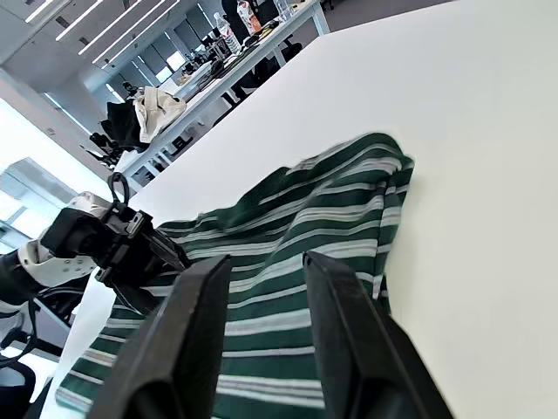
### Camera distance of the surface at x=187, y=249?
31.9 centimetres.

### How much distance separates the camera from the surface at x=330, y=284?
7.1 centimetres.

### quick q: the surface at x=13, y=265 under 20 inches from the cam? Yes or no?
Yes.

